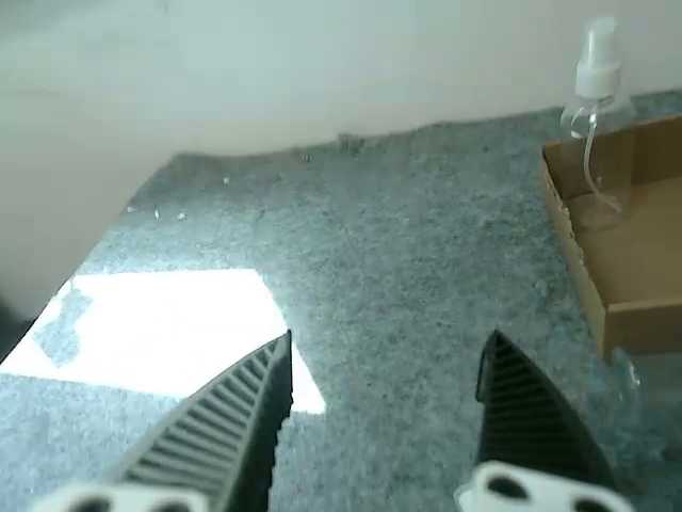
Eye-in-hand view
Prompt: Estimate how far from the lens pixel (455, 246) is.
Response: 45.1 cm

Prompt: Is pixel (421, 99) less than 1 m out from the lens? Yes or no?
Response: yes

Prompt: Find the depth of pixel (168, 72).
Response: 69.8 cm

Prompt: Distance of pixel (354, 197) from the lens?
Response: 55.1 cm

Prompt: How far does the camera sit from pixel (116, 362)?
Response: 45.1 cm

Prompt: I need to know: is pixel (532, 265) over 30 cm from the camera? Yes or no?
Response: yes

